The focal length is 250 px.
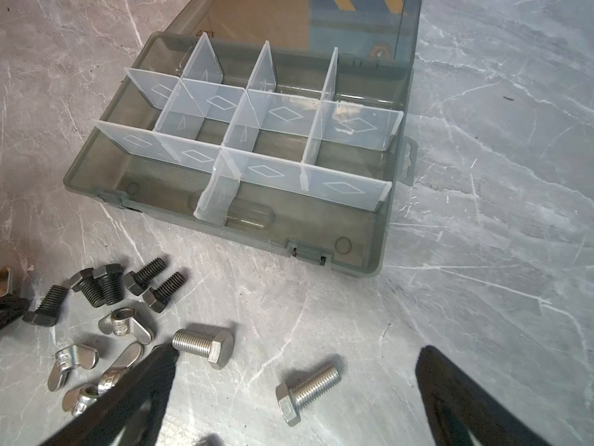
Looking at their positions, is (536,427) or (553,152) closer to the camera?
(536,427)

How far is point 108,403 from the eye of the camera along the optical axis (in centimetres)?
6.8

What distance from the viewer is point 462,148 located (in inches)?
10.19

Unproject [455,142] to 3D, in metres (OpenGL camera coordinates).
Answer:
(0.166, 0.079, -0.261)

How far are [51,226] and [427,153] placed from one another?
0.419 m

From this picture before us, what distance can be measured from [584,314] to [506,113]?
0.617ft

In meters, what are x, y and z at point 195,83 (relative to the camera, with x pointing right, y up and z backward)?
(-0.103, 0.131, -0.247)

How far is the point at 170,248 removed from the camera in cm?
25.6

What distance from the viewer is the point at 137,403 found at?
7.6 cm

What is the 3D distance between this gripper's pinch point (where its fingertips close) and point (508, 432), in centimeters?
6.3

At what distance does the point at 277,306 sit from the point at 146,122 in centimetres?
26.2

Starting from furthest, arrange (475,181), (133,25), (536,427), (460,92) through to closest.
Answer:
(133,25), (460,92), (475,181), (536,427)

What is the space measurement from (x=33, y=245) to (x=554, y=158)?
0.551 meters

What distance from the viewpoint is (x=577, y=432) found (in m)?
0.184

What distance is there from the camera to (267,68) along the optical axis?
0.867ft

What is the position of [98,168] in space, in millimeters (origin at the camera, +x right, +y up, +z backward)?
(-209, 54, -259)

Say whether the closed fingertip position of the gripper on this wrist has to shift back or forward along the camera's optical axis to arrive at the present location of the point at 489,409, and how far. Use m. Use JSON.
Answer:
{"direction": "back", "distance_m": 0.031}

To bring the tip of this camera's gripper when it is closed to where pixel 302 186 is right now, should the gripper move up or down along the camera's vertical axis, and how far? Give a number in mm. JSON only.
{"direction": "up", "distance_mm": 81}

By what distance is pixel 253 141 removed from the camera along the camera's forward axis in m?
0.276

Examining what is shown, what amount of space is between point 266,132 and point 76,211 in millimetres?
232

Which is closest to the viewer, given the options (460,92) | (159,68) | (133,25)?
(460,92)

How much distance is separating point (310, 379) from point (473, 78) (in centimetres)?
34.2

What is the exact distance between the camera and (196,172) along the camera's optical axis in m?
0.277

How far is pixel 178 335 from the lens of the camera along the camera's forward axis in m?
0.216

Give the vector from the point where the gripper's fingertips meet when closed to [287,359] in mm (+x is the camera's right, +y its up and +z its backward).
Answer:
(-6, -60, -120)

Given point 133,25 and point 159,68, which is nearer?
point 159,68

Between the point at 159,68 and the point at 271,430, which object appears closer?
the point at 271,430
